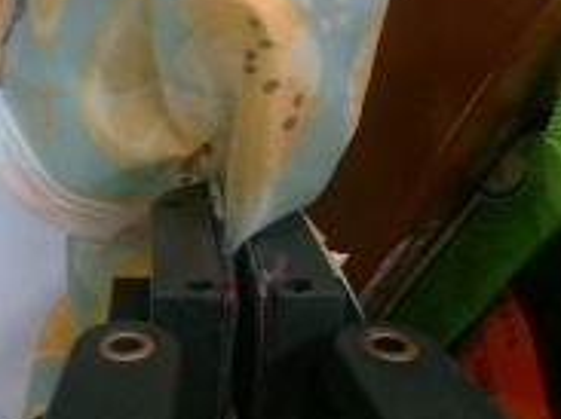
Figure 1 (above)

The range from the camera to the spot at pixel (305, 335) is 3.2 in.
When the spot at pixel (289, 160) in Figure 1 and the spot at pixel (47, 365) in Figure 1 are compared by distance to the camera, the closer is the spot at pixel (289, 160) in Figure 1.
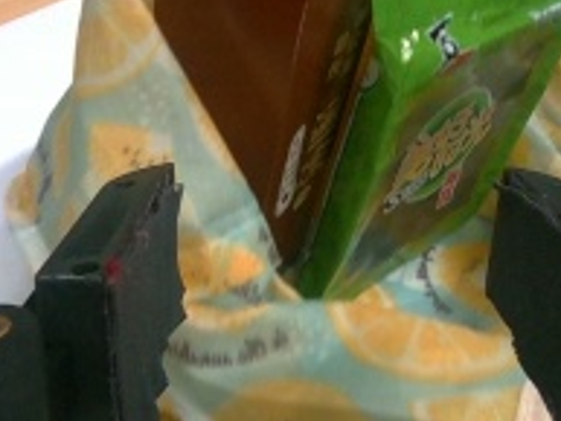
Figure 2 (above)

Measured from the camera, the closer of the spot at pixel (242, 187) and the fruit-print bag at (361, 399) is the fruit-print bag at (361, 399).
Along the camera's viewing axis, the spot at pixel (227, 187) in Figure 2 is 7.0 in out.
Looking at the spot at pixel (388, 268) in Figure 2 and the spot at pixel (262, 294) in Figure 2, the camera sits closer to the spot at pixel (262, 294) in Figure 2.
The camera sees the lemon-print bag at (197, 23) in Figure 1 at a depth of 3.4 in.
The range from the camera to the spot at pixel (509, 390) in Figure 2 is 5.9 in.
